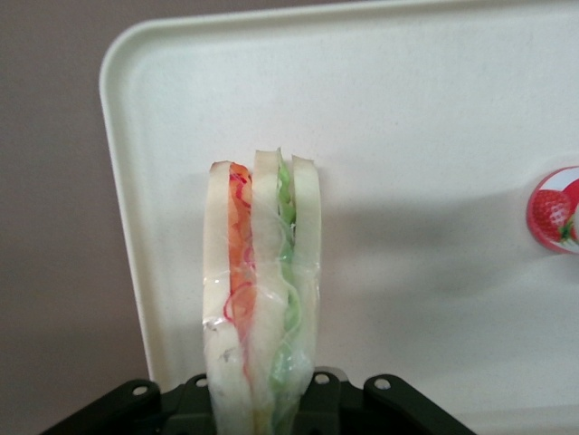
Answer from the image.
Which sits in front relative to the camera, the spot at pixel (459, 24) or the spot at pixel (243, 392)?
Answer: the spot at pixel (243, 392)
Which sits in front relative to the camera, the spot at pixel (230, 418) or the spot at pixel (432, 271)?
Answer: the spot at pixel (230, 418)
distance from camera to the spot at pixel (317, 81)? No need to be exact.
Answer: 0.19 m
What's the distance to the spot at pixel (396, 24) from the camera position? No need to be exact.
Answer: 0.19 m
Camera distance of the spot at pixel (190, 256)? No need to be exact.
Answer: 0.21 m
